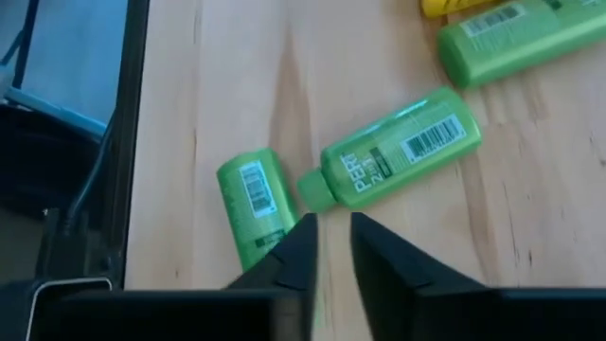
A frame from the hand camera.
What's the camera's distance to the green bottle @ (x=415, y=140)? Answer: 15.5 cm
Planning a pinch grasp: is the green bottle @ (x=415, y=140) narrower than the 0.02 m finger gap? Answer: No
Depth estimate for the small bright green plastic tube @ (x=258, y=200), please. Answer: 16.6 cm
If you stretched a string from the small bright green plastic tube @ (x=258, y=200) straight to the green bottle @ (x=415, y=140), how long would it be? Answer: 8.8 cm
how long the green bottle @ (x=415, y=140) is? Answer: 9.7 cm
